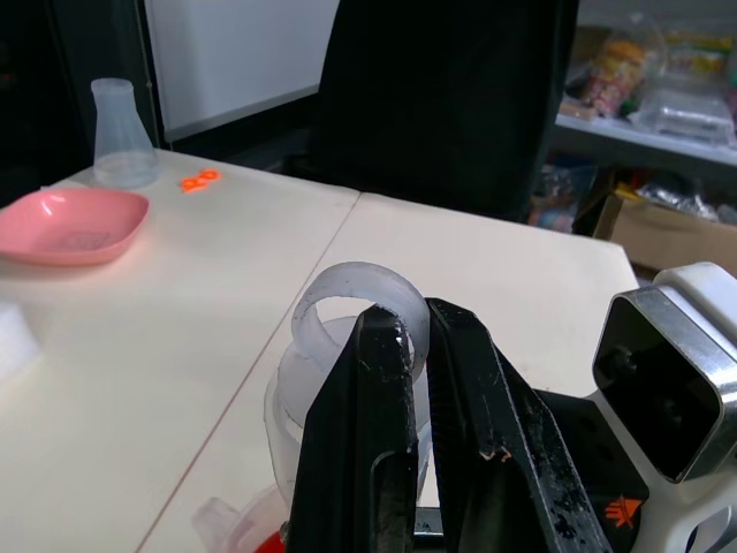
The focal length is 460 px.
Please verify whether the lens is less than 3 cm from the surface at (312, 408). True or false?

false

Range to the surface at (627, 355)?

approximately 13.1 cm

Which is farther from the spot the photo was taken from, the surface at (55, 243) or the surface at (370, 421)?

the surface at (55, 243)

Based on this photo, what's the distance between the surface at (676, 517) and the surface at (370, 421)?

approximately 11.6 cm

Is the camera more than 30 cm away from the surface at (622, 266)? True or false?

true

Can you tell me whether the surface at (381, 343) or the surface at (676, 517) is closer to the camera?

the surface at (381, 343)

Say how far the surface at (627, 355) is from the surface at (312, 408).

approximately 10.3 cm

